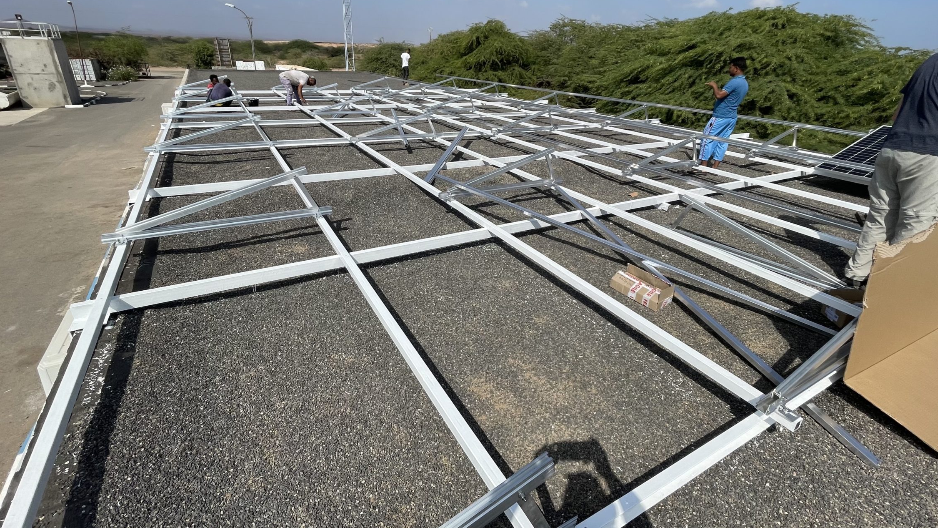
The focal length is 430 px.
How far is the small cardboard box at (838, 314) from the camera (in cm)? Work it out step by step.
Opposite edges: (825, 292), (864, 292)
Physical size ≈ 24.8 cm
Size in pixels = 864 − 825 = 39 px
Distance from the camera = focal length × physical size ÷ size in pixels = 430 × 24.8 ÷ 39 = 273.4 cm
